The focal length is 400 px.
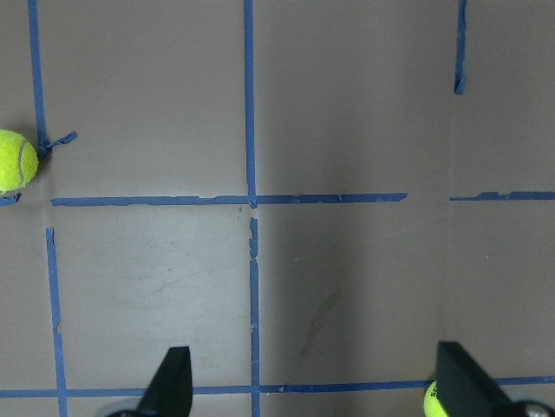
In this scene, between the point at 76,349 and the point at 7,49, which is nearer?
the point at 7,49

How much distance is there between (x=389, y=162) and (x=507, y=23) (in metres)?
0.207

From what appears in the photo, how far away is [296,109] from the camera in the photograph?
470mm

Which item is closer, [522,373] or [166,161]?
[166,161]

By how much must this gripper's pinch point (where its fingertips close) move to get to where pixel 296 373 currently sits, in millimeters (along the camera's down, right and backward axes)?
(150, 8, -349)

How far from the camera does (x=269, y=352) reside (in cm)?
50.5

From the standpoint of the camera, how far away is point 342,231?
19.26 inches

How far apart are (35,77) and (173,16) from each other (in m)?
0.173

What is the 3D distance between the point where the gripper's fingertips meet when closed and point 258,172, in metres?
0.336

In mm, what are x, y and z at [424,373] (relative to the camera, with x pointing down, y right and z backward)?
(209, 185, -513)

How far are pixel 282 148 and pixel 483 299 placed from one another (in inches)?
12.34

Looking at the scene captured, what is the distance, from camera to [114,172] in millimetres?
474

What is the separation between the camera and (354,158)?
0.479 m

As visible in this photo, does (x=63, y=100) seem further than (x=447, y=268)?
No

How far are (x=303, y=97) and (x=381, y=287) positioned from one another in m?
0.248

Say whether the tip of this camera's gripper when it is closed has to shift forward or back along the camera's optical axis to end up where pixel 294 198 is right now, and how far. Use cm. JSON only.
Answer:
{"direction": "forward", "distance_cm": 32.3}

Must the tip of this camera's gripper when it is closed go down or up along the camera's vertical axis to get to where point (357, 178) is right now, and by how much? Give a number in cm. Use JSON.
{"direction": "up", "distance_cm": 9.5}

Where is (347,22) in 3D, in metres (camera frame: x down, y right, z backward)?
(-0.215, 0.077, -0.460)

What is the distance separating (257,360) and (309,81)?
1.134 ft

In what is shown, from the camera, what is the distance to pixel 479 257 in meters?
0.497

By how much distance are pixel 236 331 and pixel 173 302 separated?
8.6cm

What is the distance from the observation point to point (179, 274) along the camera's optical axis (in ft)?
1.611

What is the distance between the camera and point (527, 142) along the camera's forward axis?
1.579 ft

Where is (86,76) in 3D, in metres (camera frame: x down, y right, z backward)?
(-0.152, -0.222, -0.460)

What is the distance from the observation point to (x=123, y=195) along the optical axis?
478 millimetres
